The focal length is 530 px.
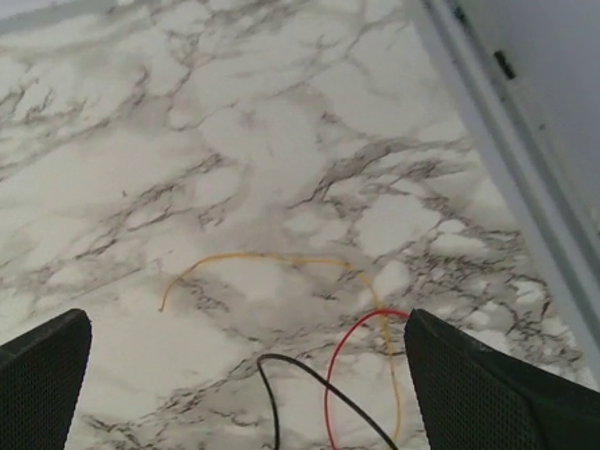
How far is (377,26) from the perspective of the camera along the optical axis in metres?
0.44

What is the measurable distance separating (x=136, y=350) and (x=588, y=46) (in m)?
0.36

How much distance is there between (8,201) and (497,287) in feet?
1.13

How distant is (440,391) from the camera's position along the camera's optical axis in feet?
0.41

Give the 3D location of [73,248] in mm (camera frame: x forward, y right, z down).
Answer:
(355, -158, 16)

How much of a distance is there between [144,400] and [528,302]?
246 mm

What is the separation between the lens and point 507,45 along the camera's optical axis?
0.47m

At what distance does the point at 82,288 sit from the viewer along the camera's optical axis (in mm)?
342

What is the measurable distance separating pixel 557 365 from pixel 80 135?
36.4 centimetres

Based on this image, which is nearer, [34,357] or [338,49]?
[34,357]

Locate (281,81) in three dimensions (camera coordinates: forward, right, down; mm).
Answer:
(415, -15, -110)

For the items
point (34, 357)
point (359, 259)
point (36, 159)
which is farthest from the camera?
point (36, 159)

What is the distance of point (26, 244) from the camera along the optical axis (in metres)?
0.36

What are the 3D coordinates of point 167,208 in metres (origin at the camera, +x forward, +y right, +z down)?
(0.368, -0.094, -0.012)

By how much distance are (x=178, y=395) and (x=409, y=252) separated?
174 mm

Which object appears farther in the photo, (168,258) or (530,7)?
(530,7)

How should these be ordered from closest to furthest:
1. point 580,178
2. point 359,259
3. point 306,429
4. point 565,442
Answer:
point 565,442 → point 306,429 → point 359,259 → point 580,178

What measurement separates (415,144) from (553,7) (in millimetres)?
143

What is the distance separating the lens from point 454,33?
453 mm

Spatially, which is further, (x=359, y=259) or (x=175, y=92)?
(x=175, y=92)

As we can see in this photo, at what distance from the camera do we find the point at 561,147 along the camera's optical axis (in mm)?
430

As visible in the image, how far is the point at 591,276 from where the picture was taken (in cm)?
36.2

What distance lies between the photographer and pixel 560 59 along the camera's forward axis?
0.41 meters
